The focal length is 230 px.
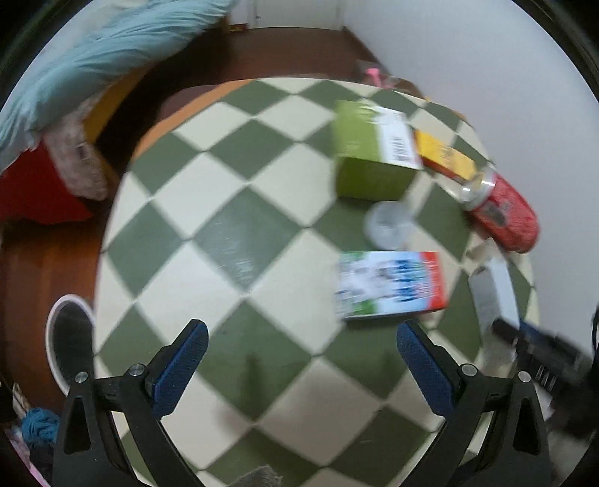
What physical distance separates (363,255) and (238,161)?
0.537ft

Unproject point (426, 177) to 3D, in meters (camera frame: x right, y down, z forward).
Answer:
(0.154, -0.095, 0.244)

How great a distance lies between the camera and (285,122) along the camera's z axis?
253 millimetres

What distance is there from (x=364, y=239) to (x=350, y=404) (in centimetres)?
14.9

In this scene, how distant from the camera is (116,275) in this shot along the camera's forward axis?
0.175 metres

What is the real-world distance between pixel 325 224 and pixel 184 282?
0.452 ft

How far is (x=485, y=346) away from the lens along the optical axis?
0.176 meters

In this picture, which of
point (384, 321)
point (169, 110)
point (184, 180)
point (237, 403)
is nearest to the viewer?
point (237, 403)

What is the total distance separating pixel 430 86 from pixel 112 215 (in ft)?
3.791

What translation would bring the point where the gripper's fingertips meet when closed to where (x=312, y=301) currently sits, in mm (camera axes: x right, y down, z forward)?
(8, 4, 55)

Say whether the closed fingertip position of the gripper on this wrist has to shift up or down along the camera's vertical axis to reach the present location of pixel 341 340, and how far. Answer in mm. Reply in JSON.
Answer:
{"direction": "down", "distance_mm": 36}

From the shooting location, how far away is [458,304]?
194mm

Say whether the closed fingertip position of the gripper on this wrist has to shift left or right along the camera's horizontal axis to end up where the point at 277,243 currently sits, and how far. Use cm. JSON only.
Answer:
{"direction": "left", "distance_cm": 2.2}

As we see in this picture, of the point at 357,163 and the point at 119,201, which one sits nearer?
the point at 357,163

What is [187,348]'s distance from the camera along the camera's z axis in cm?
8.7

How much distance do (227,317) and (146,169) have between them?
204 mm

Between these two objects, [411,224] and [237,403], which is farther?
[411,224]

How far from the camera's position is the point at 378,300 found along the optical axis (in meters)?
0.156

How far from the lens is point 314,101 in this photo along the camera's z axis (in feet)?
0.901

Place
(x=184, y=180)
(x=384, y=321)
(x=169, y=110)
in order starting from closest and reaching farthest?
(x=384, y=321) → (x=184, y=180) → (x=169, y=110)

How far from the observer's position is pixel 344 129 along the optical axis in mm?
175

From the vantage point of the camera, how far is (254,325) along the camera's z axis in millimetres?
175

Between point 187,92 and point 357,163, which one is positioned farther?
point 187,92

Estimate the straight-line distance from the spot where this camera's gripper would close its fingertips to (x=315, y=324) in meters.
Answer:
0.055

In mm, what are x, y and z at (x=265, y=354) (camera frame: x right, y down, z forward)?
(-29, 79, 168)

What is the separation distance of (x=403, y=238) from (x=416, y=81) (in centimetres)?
110.3

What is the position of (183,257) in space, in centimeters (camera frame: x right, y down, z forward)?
(-10.8, 0.3, 18.8)
